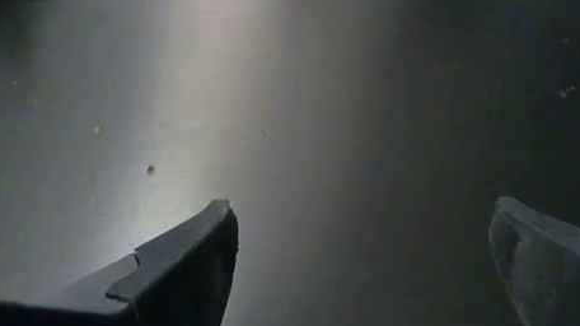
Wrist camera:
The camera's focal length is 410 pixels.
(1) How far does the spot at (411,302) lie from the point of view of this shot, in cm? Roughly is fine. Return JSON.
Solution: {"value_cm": 25}
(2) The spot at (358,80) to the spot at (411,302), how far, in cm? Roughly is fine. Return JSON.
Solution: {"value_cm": 16}
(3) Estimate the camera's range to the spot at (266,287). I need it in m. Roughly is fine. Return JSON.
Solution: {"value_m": 0.25}
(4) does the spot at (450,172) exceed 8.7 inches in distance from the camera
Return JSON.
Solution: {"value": true}
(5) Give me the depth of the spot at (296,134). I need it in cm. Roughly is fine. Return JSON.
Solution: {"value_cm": 29}
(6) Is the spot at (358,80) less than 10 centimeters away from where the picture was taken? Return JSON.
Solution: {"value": false}
